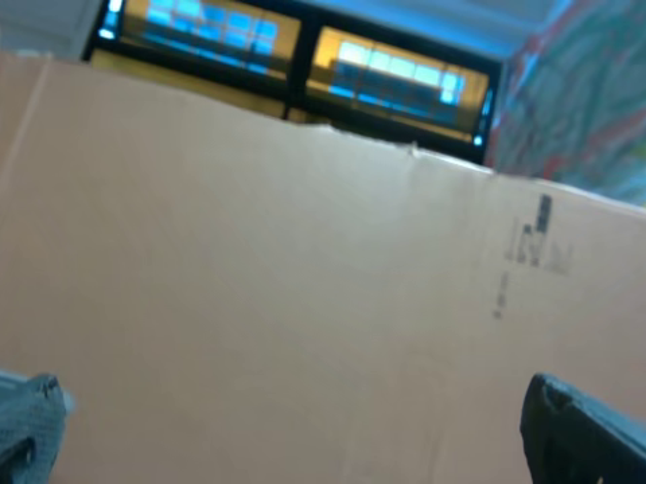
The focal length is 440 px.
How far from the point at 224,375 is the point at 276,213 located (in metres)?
0.27

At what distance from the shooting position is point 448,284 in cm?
73.4

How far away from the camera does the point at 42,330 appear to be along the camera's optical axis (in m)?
0.65

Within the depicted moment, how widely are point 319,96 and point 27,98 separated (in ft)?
8.14

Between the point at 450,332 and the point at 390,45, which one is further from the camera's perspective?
the point at 390,45

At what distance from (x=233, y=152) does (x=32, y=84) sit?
36.2 centimetres

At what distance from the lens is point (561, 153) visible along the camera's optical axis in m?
2.22

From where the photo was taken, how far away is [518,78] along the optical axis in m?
2.93

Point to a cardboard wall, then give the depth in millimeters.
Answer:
(259, 242), 704 millimeters

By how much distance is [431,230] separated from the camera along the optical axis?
743mm

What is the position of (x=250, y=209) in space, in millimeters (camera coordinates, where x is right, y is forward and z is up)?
(-119, 711, 54)

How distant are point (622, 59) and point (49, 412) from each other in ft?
8.34

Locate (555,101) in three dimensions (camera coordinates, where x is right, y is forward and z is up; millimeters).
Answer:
(1233, 2426, 751)

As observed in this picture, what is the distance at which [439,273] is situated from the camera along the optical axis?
734mm

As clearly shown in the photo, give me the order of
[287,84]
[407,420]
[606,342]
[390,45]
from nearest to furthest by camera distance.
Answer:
1. [407,420]
2. [606,342]
3. [287,84]
4. [390,45]

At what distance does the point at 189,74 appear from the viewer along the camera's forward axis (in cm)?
284.8

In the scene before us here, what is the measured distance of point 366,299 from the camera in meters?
0.71

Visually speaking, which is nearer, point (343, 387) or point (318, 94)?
point (343, 387)
